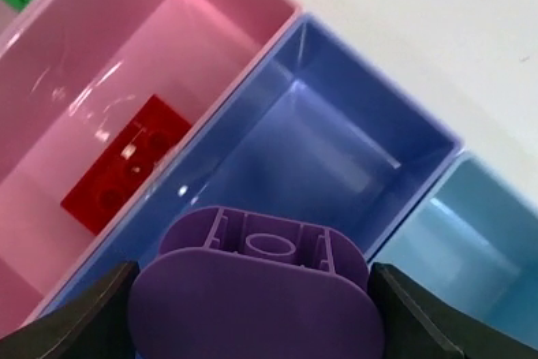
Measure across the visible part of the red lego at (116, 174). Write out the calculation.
Physical size: about 6.2 cm
Endpoints: (78, 219), (173, 109)
Size in pixels = sqrt((173 - 78)^2 + (219 - 109)^2) = 145 px
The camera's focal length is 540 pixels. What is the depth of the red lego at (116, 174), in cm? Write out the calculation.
Distance = focal length * physical size / size in pixels = 540 * 6.2 / 145 = 23.1 cm
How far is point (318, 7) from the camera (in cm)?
26.5
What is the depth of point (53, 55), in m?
0.216
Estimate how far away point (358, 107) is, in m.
0.230
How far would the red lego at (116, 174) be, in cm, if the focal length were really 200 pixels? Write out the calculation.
Distance = focal length * physical size / size in pixels = 200 * 6.2 / 145 = 8.6 cm
